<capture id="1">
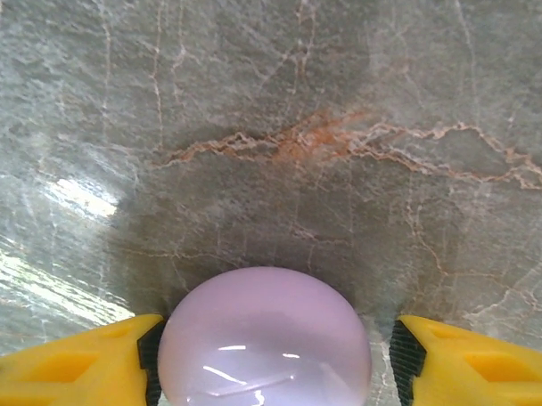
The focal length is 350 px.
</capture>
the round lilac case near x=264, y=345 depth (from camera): 3 inches
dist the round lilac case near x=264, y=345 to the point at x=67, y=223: 2 inches
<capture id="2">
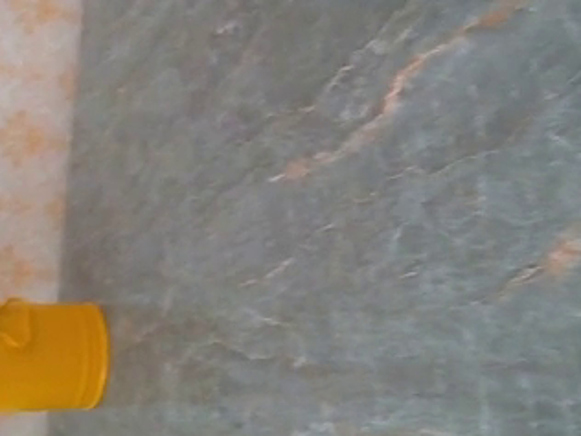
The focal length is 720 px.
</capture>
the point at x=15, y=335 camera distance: 21 inches
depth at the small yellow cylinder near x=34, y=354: 21 inches
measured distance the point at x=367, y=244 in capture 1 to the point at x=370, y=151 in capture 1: 1 inch
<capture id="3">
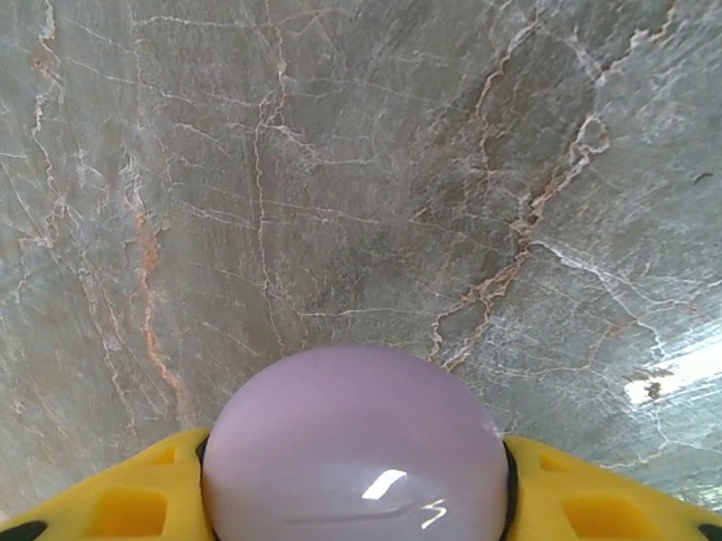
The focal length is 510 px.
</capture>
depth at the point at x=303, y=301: 6 inches
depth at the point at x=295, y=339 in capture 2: 15 inches
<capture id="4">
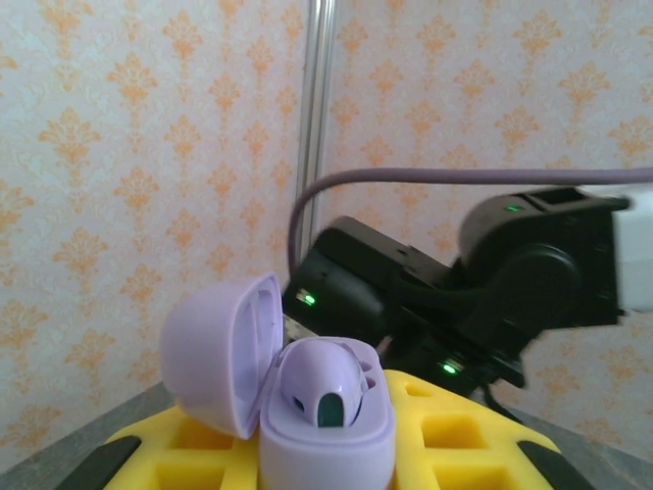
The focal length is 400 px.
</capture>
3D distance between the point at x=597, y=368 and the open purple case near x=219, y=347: 27 inches
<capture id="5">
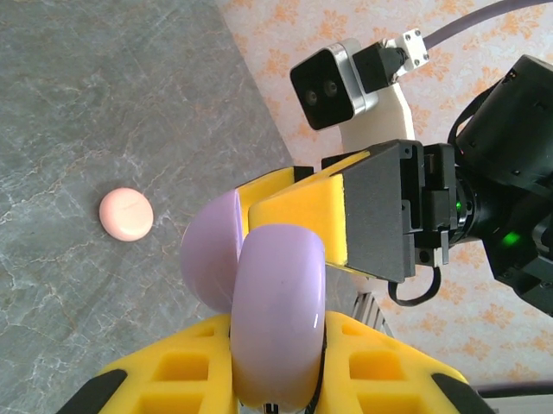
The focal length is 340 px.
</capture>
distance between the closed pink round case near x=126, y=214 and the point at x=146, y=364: 10 inches
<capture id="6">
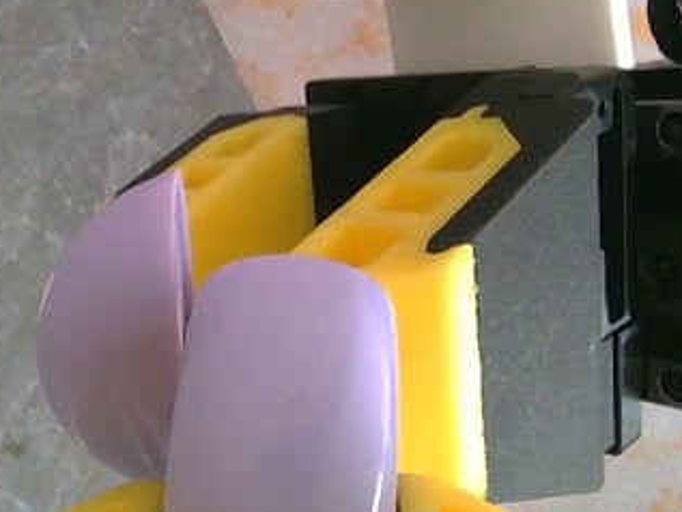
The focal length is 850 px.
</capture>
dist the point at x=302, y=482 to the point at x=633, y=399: 4 inches
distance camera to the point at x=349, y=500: 3 inches
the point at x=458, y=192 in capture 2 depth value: 12 inches
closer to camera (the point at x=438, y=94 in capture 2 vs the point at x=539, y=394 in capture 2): The point at x=539, y=394 in capture 2
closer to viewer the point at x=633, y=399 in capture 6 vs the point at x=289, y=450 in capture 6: The point at x=289, y=450 in capture 6
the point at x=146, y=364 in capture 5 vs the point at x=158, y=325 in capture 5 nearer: The point at x=146, y=364 in capture 5
